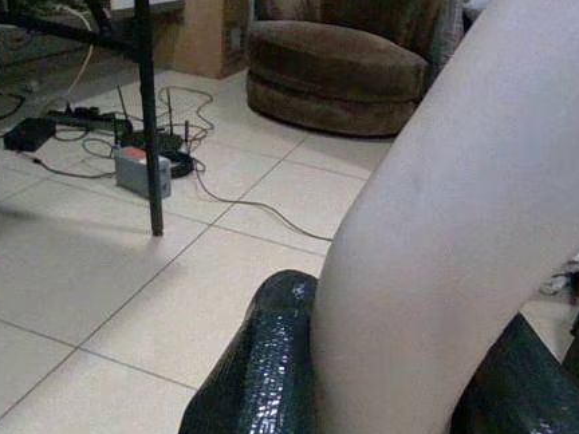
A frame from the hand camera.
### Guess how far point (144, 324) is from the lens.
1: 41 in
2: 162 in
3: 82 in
1: 41 in

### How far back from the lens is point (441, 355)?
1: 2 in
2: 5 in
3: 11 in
1: 2 in

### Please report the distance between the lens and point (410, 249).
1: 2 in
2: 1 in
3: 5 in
1: 2 in

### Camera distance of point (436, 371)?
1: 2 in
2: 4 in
1: 2 in

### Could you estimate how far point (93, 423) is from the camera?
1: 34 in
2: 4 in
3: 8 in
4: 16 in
1: 34 in

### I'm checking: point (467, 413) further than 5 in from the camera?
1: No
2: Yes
1: No

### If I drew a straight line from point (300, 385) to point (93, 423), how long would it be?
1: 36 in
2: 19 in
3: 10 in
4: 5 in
1: 36 in

